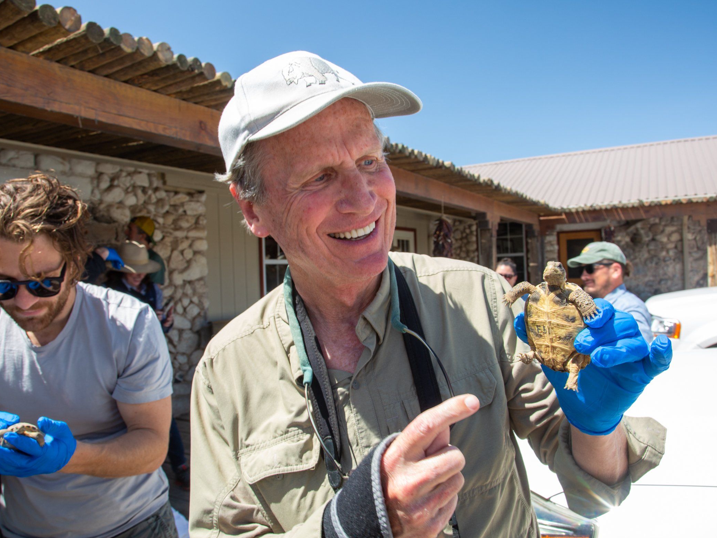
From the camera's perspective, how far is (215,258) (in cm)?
648

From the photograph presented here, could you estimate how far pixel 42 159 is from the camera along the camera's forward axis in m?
4.64

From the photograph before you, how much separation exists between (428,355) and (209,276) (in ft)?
18.2

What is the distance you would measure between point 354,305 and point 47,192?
1395mm

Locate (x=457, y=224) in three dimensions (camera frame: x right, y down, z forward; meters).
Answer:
(2.76, -1.25, 13.67)

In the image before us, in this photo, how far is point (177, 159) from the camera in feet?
17.7

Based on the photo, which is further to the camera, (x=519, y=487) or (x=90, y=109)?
(x=90, y=109)

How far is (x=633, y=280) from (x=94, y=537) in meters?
12.8

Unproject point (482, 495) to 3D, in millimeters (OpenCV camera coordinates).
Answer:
(311, 569, 1229)

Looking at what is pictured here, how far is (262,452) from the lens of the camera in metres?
1.27

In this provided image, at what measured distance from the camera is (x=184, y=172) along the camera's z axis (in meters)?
5.99

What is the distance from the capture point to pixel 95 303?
204 centimetres

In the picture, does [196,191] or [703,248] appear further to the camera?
[703,248]

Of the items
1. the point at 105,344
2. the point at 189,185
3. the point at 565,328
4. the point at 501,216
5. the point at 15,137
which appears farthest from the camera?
the point at 501,216

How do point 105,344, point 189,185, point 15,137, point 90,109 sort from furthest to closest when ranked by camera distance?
point 189,185 > point 15,137 > point 90,109 > point 105,344

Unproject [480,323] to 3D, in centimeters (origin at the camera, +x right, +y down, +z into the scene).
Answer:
(34, 15, 136)

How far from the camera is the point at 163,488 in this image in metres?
2.14

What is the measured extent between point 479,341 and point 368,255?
0.38 metres

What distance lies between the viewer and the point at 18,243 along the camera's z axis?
1834 millimetres

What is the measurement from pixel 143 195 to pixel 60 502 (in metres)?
4.27

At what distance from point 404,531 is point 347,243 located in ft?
2.31

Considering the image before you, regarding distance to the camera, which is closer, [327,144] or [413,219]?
[327,144]

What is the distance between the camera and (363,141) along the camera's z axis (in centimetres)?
133
